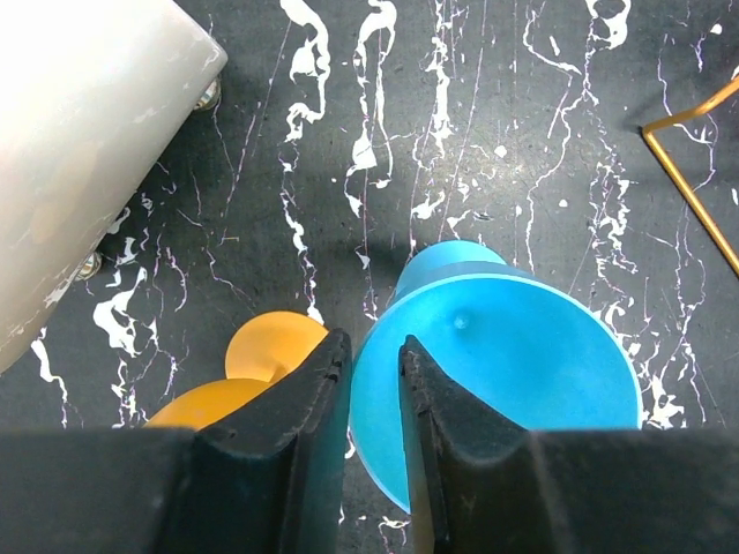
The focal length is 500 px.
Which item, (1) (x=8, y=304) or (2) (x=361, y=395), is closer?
(2) (x=361, y=395)

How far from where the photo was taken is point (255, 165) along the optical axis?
0.298 m

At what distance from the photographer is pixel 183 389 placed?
1.067 feet

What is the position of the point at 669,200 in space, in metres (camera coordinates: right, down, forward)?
(0.178, -0.046, 0.291)

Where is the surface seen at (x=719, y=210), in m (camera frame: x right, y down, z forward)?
(0.210, -0.040, 0.291)

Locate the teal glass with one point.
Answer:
(512, 369)

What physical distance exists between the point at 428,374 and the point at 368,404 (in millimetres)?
56

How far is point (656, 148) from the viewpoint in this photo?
283 millimetres

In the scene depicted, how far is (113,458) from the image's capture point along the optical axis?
0.107 feet

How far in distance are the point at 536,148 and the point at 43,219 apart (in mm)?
246

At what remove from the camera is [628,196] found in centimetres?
29.2

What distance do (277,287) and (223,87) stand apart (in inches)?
4.78

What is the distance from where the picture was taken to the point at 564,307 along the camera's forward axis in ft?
0.500

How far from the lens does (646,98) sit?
0.282m

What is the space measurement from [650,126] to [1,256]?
307 millimetres

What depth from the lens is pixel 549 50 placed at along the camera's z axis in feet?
0.917

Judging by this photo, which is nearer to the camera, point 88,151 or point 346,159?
point 88,151
